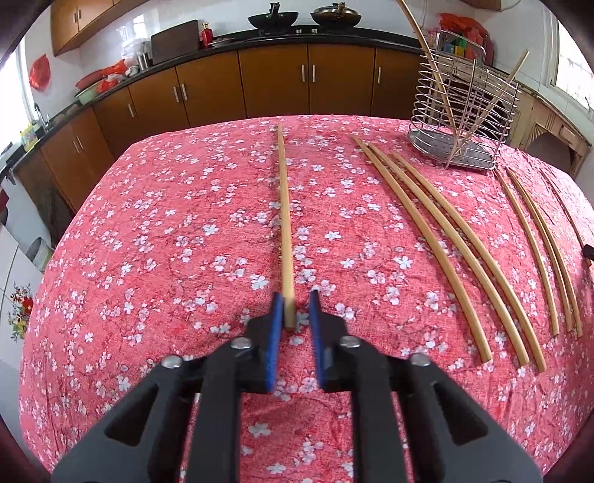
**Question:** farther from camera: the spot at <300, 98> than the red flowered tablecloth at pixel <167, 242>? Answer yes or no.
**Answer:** yes

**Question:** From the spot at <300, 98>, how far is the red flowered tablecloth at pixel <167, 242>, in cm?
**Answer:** About 128.2cm.

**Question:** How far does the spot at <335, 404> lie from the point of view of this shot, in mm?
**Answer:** Around 92mm.

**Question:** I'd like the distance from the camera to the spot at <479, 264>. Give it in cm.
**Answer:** It's 13.0cm away.

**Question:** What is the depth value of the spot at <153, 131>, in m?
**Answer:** Depth: 1.193m.

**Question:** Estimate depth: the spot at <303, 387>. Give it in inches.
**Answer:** Around 3.9in.

